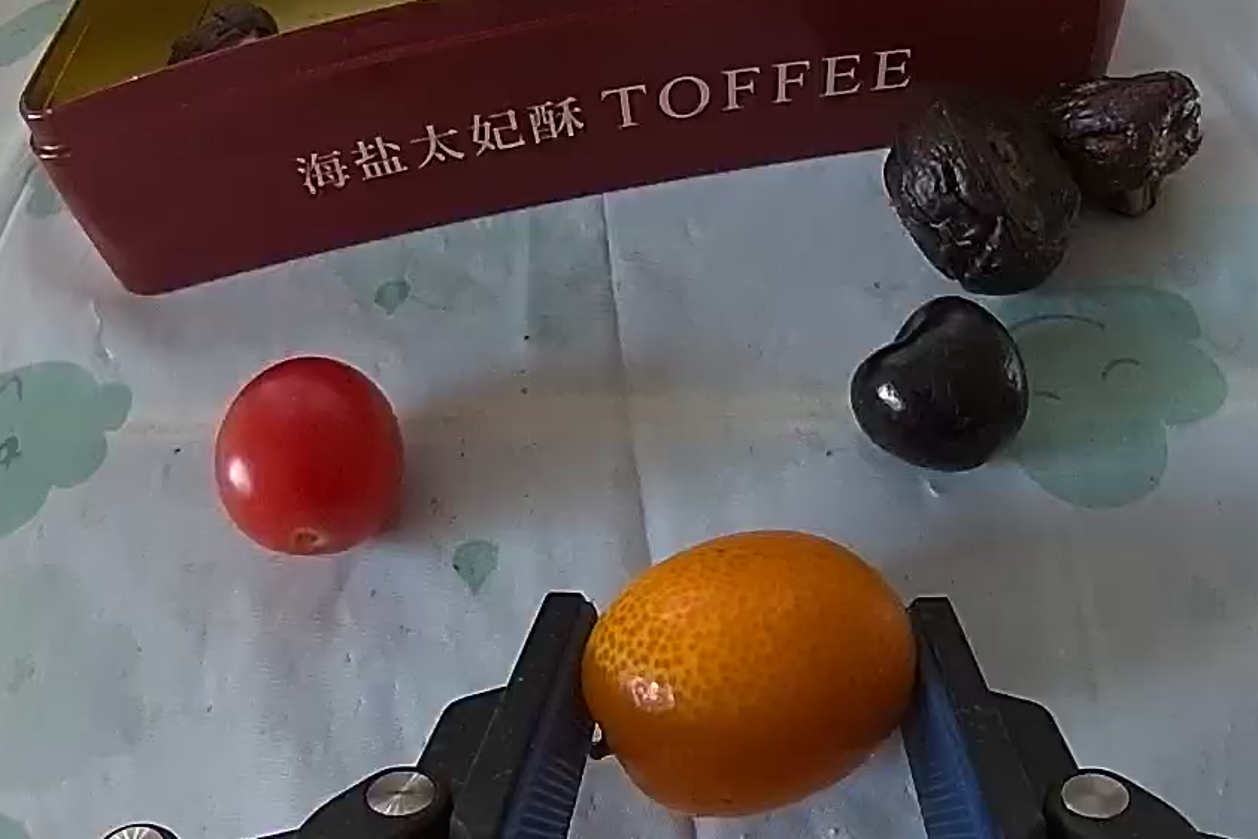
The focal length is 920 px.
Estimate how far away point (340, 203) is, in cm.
16.6
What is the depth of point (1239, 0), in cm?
23.0
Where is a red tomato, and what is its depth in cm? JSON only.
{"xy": [311, 463], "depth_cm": 12.2}
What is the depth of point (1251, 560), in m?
0.134
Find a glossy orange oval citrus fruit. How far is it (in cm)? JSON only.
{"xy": [751, 665], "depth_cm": 9.6}
